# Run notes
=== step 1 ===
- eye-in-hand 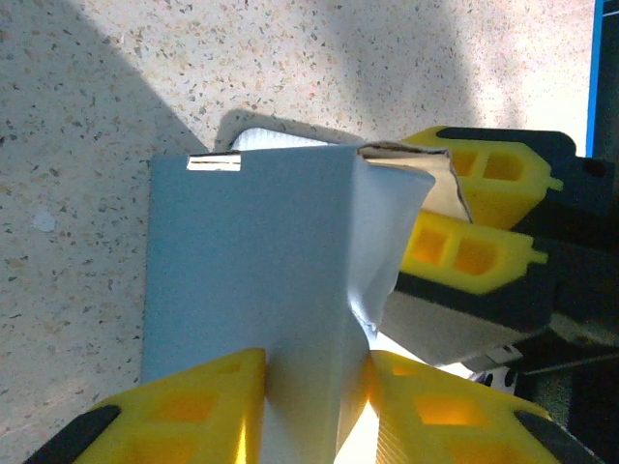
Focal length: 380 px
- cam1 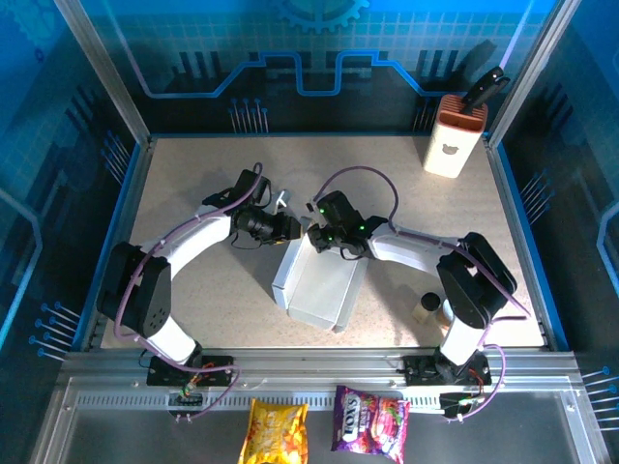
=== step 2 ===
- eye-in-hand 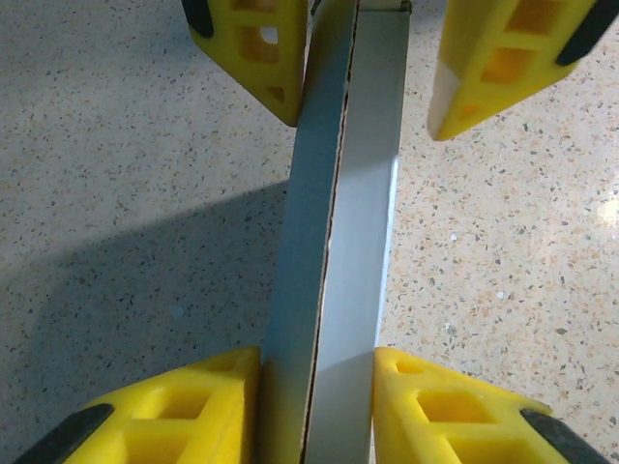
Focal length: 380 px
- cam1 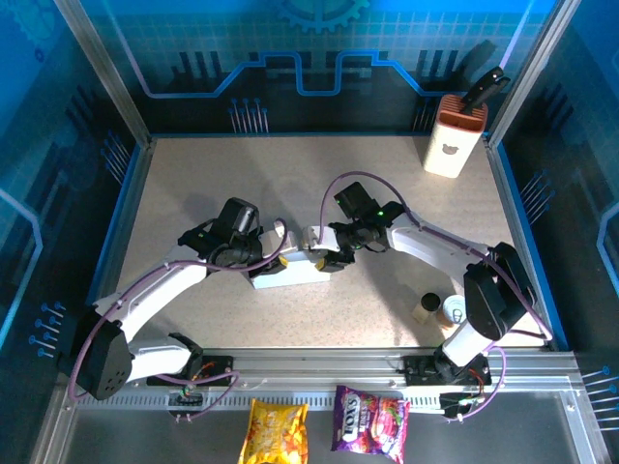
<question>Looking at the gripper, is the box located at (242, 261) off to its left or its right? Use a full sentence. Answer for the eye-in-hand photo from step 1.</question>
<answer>The lateral correction needed for the box located at (242, 261) is to the left.</answer>
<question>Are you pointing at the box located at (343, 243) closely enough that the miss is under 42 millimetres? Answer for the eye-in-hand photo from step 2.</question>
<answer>Yep.</answer>
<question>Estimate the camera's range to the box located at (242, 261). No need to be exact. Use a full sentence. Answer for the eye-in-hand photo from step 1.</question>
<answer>The camera's distance to the box located at (242, 261) comes out to 100 millimetres.</answer>
